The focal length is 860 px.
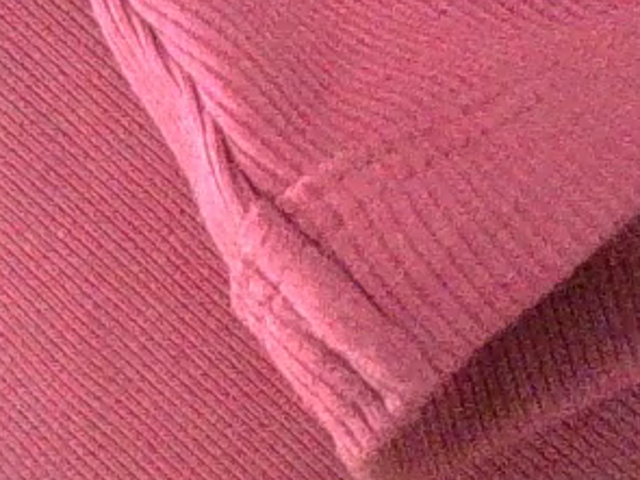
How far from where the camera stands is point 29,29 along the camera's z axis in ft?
0.389

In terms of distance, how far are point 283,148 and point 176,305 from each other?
0.037 metres

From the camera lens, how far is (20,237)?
0.393 feet

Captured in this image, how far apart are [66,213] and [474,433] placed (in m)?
0.062

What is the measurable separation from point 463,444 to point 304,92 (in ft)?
0.136

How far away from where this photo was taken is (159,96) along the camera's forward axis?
0.096 meters

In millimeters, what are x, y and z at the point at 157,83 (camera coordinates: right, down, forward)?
(-18, -17, 94)

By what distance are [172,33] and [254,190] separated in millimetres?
19

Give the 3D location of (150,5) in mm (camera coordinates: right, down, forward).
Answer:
(-17, -24, 89)

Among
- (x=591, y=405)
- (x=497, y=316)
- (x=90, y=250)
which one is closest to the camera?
(x=497, y=316)

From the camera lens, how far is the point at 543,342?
92mm

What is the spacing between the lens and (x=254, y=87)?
87 millimetres

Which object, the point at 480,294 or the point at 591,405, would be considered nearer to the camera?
the point at 480,294

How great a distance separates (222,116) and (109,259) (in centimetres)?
3.8

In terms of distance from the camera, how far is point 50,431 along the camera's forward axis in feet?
0.390

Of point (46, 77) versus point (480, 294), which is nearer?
point (480, 294)

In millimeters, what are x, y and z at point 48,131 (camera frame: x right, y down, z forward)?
(-37, -15, 118)

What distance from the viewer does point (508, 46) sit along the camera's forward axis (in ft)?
0.295

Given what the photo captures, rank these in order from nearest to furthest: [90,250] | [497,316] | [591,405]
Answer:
[497,316] → [591,405] → [90,250]

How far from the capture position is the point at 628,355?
91 mm

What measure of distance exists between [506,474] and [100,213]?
0.205ft

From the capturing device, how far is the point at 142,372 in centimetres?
11.5
